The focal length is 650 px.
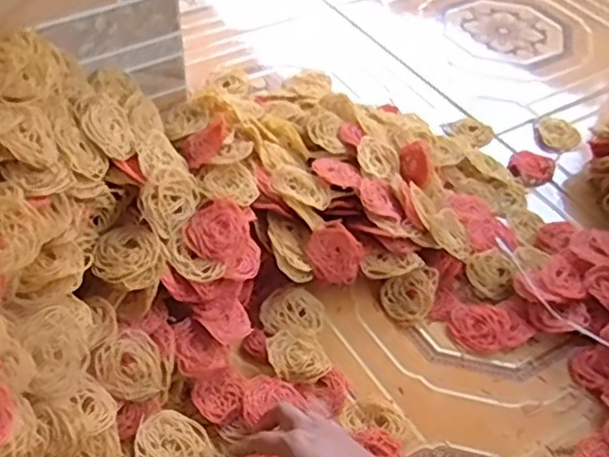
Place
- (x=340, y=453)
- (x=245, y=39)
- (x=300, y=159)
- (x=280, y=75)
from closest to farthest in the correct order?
(x=340, y=453)
(x=300, y=159)
(x=280, y=75)
(x=245, y=39)

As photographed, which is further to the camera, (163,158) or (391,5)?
(391,5)

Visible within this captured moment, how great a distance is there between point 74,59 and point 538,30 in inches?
31.76

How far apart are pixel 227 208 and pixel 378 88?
1.524ft

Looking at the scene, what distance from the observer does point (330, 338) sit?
667mm

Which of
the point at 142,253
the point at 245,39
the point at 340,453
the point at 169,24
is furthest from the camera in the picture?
the point at 245,39

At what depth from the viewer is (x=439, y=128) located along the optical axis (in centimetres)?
93.9

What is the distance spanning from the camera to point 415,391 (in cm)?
63.2

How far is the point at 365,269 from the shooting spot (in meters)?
0.702

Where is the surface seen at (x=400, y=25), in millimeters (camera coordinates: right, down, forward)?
(152, -322, 1121)

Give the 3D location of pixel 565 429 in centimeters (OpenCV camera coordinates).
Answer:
(24.4, 19.0, 60.8)

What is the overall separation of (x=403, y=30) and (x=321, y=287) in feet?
1.867

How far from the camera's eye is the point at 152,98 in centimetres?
70.4

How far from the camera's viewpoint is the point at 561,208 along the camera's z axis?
0.856 meters

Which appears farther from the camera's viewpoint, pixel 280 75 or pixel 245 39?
pixel 245 39

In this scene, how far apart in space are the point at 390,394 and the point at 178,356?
8.24 inches

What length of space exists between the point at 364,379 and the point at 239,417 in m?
0.133

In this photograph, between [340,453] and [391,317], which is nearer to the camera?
[340,453]

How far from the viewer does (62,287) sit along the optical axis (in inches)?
20.74

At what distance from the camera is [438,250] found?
71.7 centimetres

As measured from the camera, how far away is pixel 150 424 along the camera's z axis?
55.2 cm

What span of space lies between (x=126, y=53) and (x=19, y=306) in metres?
0.283

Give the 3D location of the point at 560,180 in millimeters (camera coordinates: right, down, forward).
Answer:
(336, -58, 896)
